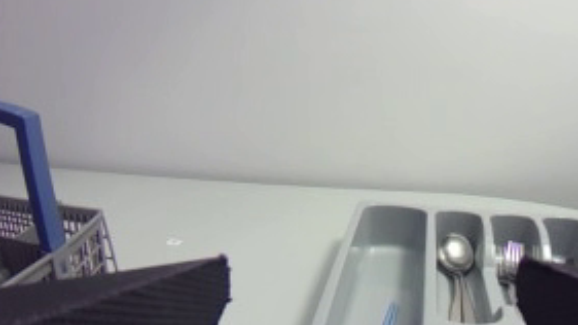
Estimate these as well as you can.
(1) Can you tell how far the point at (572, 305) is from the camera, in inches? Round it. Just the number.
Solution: 3
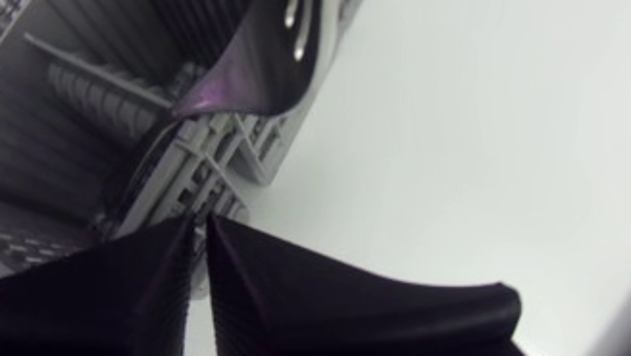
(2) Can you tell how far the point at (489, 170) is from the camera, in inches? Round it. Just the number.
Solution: 8
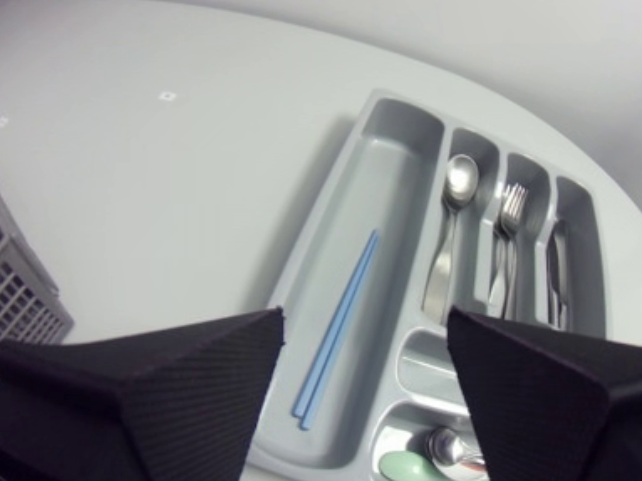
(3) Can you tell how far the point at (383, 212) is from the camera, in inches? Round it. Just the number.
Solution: 14
